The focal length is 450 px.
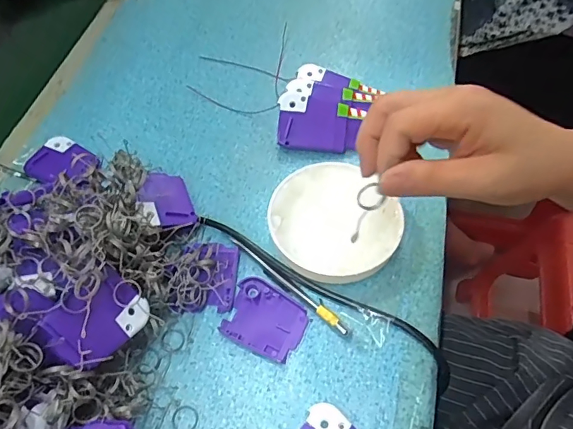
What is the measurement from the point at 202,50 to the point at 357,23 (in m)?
0.185

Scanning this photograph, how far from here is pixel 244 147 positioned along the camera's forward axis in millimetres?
445

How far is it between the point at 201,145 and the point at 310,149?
0.109 meters

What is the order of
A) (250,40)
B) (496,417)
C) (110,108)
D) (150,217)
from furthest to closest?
1. (250,40)
2. (110,108)
3. (496,417)
4. (150,217)

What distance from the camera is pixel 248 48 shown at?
0.518m

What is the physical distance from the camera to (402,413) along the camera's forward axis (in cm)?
31.5

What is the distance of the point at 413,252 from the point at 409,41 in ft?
0.895

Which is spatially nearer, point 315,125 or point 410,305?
point 410,305

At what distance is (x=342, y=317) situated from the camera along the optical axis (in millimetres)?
349

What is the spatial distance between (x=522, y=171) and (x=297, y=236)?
17.5 cm

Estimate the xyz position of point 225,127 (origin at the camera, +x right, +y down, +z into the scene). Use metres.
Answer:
(-0.062, -0.089, 0.460)

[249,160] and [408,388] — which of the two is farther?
[249,160]

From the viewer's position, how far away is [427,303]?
35.5 centimetres

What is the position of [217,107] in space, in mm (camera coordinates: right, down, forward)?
(-73, -113, 474)

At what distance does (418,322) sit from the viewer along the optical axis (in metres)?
0.346

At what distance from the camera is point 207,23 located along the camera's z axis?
1.801ft

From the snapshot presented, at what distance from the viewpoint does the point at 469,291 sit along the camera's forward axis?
109.6 cm

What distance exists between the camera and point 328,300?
1.163 ft

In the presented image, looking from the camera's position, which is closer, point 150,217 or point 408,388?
point 408,388

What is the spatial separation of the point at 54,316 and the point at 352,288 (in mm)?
213

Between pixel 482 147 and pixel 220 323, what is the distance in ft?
0.730

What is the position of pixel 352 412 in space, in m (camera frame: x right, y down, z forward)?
(0.046, 0.138, 0.316)

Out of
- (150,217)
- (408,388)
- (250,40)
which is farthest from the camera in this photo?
(250,40)
